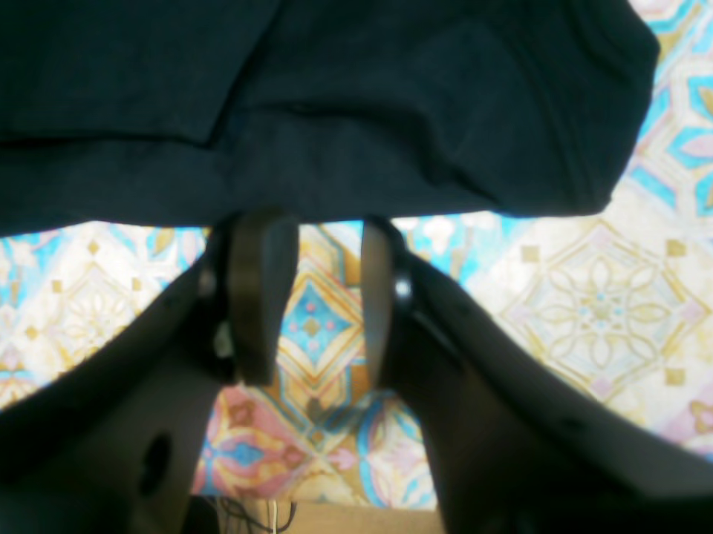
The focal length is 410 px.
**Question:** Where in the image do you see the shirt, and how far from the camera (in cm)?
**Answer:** (207, 103), 18.8cm

